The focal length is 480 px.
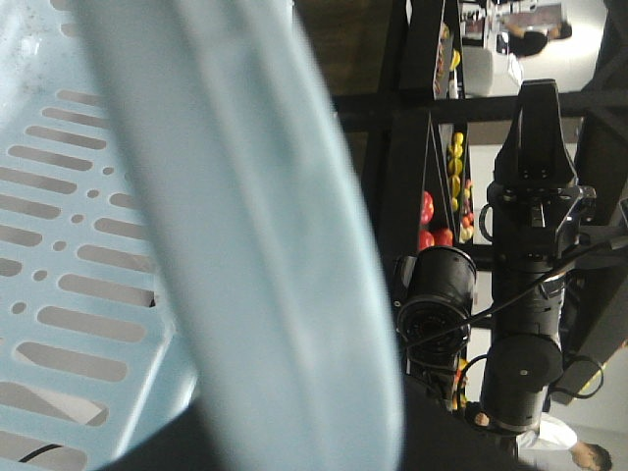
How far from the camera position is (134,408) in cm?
21.7

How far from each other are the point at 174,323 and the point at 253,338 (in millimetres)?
184

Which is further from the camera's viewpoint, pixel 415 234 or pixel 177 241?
pixel 415 234

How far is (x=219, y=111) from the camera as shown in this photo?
62mm

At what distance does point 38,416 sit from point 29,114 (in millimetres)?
186

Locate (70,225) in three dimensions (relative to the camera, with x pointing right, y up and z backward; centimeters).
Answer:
(-12.6, -0.4, -26.3)

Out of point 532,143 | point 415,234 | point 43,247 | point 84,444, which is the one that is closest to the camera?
point 84,444

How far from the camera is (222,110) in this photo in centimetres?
6.2

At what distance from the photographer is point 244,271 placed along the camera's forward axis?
0.066 m

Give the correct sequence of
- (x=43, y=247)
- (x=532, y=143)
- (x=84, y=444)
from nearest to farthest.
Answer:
(x=84, y=444) → (x=43, y=247) → (x=532, y=143)

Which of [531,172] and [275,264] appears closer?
[275,264]

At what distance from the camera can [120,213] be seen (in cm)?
27.5

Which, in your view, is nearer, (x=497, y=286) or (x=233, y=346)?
(x=233, y=346)

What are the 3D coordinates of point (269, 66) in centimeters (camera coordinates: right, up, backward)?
(-0.4, 2.0, -6.4)

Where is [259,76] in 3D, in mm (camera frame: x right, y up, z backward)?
(-6, 18, -62)

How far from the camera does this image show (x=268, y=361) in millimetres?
65

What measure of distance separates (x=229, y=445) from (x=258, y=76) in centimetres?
5.0

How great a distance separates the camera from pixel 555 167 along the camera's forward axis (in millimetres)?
333

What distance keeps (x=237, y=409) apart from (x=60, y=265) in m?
0.207

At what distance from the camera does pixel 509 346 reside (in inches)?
13.92

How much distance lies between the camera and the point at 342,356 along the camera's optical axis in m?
0.061

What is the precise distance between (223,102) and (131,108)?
0.107ft

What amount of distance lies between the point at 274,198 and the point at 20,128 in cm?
29.3
